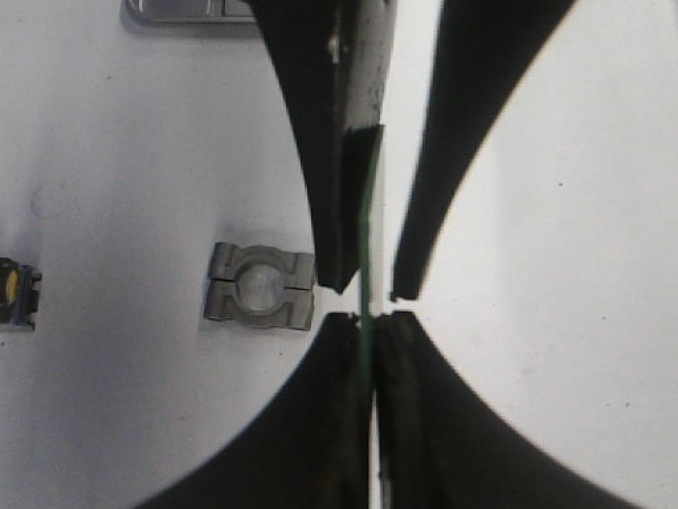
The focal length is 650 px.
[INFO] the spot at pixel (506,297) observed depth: 32.7 cm
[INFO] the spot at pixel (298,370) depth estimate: 10.4 cm
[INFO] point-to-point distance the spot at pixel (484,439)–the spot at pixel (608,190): 29.6 cm
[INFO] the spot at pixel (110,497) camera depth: 31.1 cm
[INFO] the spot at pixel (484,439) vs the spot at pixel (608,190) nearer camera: The spot at pixel (484,439)
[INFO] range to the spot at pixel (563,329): 32.2 cm
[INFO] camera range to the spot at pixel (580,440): 30.9 cm
